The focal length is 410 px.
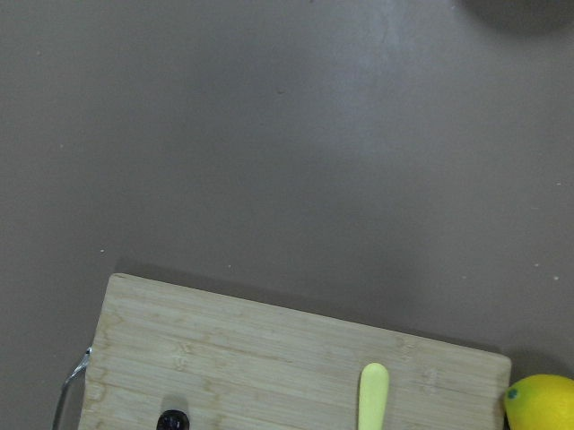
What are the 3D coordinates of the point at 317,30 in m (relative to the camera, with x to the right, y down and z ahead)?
(0.027, -0.170, 0.385)

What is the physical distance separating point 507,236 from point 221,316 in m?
0.254

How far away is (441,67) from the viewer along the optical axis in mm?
381

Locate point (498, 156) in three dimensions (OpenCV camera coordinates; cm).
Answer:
(18.8, -5.1, 37.0)

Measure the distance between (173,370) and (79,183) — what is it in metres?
0.181

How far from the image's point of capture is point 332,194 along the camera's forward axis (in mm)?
365

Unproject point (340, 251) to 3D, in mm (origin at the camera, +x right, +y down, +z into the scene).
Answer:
(45, 33, 358)

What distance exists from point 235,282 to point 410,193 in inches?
6.75

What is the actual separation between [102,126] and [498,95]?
0.359 meters

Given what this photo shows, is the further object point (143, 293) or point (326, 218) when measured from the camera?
point (326, 218)

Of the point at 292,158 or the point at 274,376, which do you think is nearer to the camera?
the point at 274,376

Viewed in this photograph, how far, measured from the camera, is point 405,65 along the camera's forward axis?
0.381 m

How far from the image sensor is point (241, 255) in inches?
14.07

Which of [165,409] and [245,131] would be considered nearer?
[165,409]

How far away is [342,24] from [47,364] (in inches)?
15.55

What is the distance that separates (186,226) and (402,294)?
0.640 ft

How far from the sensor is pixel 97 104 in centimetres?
37.5

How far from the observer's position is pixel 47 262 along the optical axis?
14.03 inches

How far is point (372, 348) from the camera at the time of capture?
13.06 inches

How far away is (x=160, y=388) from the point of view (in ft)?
1.076

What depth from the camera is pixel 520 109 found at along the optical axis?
37.6 centimetres
